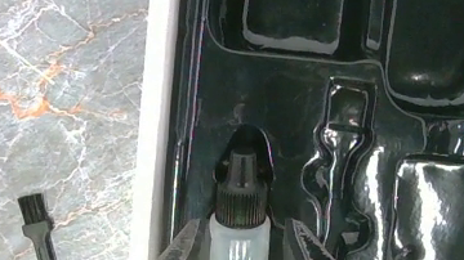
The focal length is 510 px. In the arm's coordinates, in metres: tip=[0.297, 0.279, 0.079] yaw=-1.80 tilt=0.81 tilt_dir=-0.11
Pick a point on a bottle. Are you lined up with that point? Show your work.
Bottle: pixel (240, 225)
Spot straight below the gripper: (252, 225)
Gap right in the picture ≈ -0.004 m
Gap up in the picture ≈ -0.001 m
Picture right, in the arm's axes = (cos(yaw), sin(yaw)) = (cos(-1.80), sin(-1.80)) = (-0.227, -0.974)
Picture up, in the arm's axes = (-sin(yaw), cos(yaw)) = (0.974, -0.227)
Move = gap right × picture right + gap up × picture up = -0.004 × (-0.227, -0.974) + (-0.001) × (0.974, -0.227) = (0.000, 0.004) m
New position = tip + move = (0.297, 0.279) + (0.000, 0.004) = (0.297, 0.283) m
Length of the move = √(0.000² + 0.004²) = 0.004 m
Lined up (within 0.02 m)? 0.004 < 0.02, so yes
